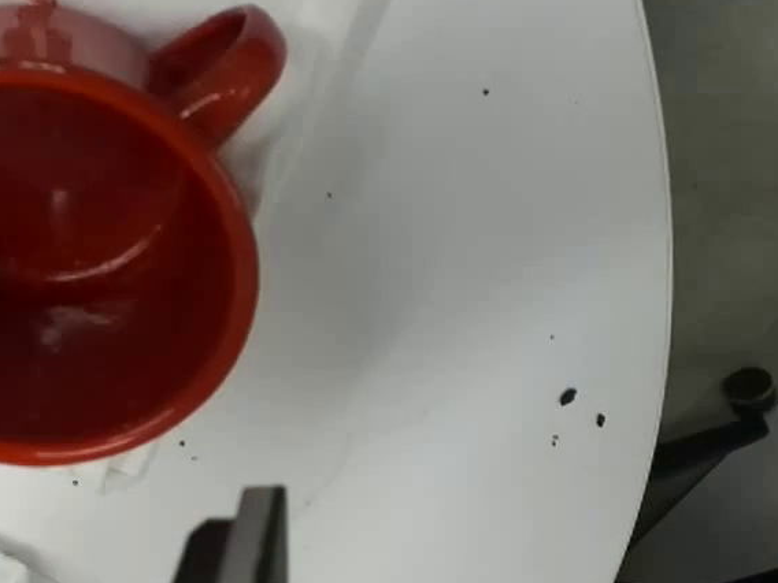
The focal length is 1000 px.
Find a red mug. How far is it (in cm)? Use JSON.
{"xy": [23, 251], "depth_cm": 29.5}
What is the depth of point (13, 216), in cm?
28.9
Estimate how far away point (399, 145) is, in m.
0.299
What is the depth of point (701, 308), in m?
1.296
